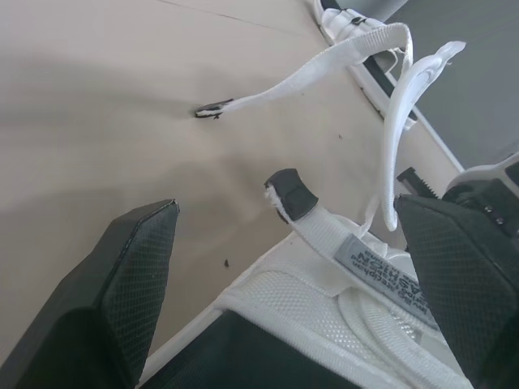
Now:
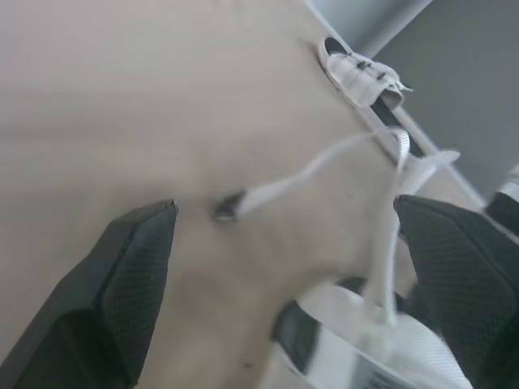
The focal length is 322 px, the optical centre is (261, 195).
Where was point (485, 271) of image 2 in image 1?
on the gripper
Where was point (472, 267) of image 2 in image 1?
on the gripper
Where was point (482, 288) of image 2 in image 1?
on the gripper
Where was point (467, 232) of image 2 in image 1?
on the gripper
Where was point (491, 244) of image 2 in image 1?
on the gripper
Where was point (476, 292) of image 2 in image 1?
on the gripper
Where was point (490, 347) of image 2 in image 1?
on the gripper
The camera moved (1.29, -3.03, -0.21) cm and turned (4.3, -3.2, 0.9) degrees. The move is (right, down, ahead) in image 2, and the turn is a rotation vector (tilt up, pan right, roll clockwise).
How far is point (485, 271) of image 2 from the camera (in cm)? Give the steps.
Match in image 1: it moves with the camera, so can't triangulate
Depth by eye ≈ 6.4 cm
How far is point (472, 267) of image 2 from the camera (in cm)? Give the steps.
Match in image 1: it moves with the camera, so can't triangulate
Depth by eye ≈ 6.7 cm
